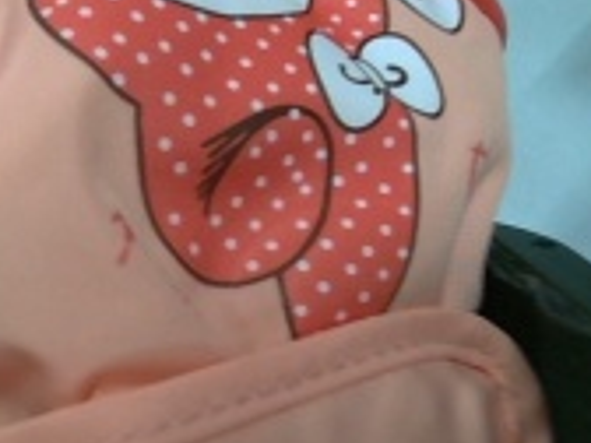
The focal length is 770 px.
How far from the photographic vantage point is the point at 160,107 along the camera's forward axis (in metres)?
0.08

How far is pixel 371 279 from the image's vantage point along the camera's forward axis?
0.08 metres

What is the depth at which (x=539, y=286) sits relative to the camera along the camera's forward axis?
3.78 inches

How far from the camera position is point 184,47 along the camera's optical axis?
0.08m

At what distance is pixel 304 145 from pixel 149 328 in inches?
0.99

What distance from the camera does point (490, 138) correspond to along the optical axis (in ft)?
0.31

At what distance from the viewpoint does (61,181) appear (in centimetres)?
7.1

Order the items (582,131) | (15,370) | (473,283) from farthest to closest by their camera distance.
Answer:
(582,131), (473,283), (15,370)

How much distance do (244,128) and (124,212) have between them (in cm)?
1.5

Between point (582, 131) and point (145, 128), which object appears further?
point (582, 131)

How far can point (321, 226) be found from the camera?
0.265 ft

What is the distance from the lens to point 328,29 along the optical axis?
87mm

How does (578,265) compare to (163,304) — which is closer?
(163,304)

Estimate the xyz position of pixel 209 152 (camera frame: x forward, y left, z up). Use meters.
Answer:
(0.077, 0.009, 0.007)

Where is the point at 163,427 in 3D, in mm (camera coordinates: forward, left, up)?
(67, 12, -19)

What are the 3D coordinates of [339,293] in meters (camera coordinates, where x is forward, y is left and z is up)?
(0.080, -0.004, -0.007)

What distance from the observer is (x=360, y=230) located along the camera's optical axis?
82 millimetres

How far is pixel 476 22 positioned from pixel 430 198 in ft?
0.08

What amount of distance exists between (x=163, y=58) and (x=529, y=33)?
0.492 ft

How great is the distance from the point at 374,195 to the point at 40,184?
0.04 meters

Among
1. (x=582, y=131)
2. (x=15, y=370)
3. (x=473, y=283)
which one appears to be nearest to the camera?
(x=15, y=370)

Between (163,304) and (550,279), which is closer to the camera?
(163,304)
